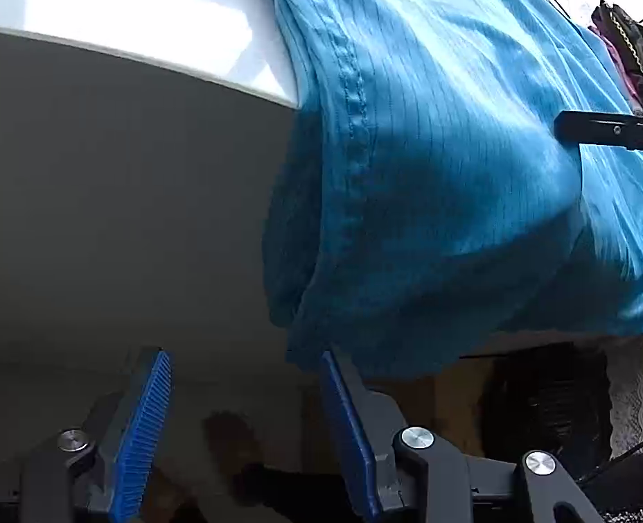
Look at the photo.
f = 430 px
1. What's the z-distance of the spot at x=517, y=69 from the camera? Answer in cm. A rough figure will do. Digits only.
21
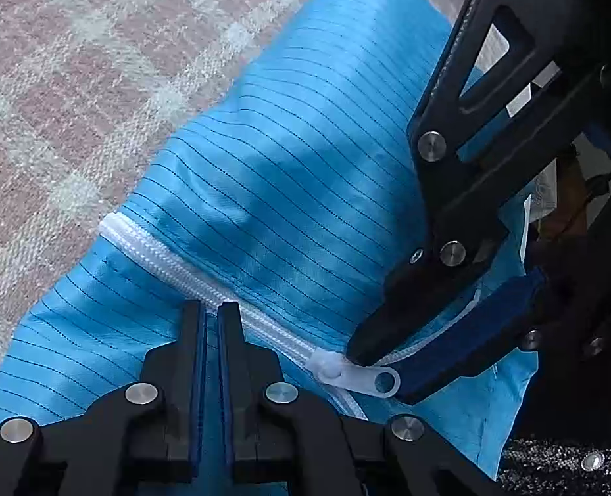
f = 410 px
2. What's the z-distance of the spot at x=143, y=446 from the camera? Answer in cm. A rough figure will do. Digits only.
7
